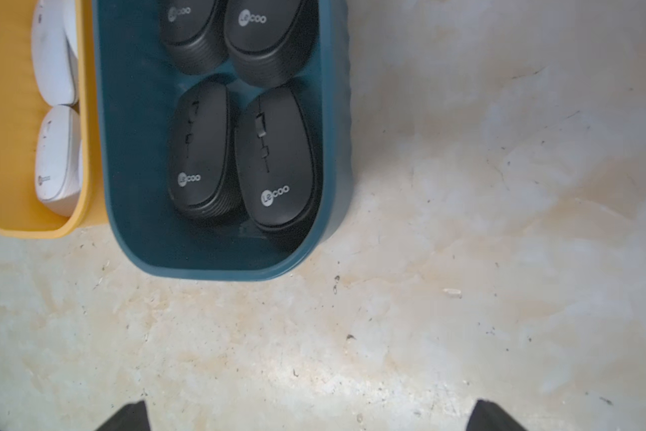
I'd like to know the vertical offset, gripper frame, from my fingers' line to the black mouse @ <273, 2>.
(a) down: 0.103 meters
(b) up: 0.103 meters
(b) up: 0.103 meters
gripper pushed 0.36 meters where it points... still short of the black mouse @ <273, 2>?
(a) Yes
(b) No
(b) No
Which way is the black mouse @ <273, 2> from the fingertips, left or right, and how far?
(a) left: 0.023 meters
(b) right: 0.023 meters
(a) left: 0.023 meters
